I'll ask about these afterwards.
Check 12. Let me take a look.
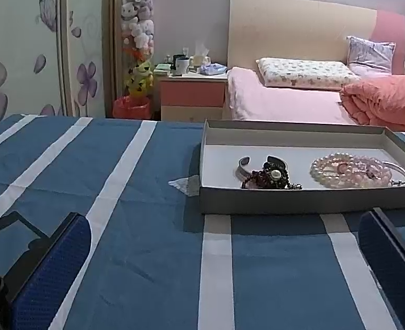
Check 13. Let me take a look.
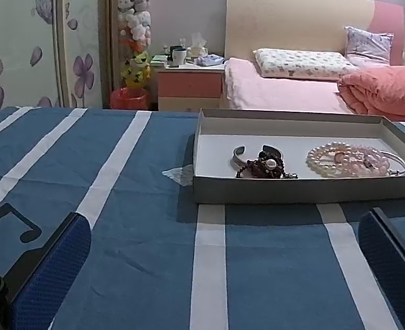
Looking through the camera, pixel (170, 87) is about 2.2 meters away.
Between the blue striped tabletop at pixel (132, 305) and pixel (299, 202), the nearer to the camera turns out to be the blue striped tabletop at pixel (132, 305).
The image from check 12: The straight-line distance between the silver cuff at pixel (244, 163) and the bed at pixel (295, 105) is 1.3 meters.
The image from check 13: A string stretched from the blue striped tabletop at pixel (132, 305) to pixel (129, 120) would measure 0.4 meters.
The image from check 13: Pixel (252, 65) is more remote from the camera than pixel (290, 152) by 1.7 meters.
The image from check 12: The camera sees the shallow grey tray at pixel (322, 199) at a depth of 0.3 meters.
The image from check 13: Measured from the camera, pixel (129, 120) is 0.6 meters away.
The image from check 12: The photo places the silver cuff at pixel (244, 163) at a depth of 0.5 meters.
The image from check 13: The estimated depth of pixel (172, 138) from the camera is 0.5 meters.
